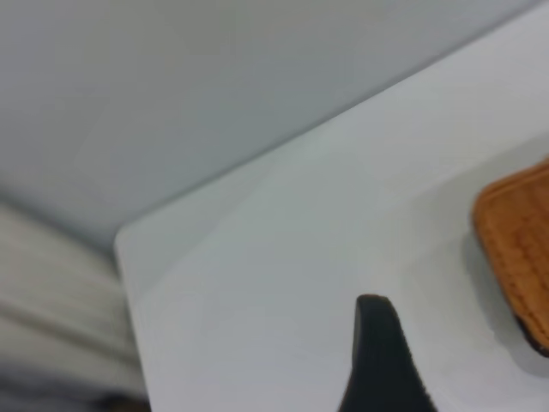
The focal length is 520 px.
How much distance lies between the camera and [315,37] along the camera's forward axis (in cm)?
73.7

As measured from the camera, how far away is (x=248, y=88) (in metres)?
0.761

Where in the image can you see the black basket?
(537, 342)

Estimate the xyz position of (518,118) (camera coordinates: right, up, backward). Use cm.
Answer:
(33.8, 13.4, -75.4)

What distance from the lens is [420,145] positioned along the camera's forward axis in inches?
30.76

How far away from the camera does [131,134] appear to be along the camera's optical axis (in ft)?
2.423

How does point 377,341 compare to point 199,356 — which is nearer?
point 377,341

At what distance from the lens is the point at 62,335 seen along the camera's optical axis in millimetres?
870

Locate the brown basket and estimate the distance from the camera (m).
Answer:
(519, 249), 0.598 m

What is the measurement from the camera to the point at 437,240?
28.15 inches

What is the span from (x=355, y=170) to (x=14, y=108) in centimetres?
46.5

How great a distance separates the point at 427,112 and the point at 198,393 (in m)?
0.527

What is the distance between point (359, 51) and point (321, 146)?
0.153 m

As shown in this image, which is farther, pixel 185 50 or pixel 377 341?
pixel 185 50

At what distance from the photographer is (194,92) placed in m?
0.726

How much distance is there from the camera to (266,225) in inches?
31.59

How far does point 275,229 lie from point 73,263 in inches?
12.22

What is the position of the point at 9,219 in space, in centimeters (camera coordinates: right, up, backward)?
(-36.8, -1.0, -72.2)

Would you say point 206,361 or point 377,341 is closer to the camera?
point 377,341
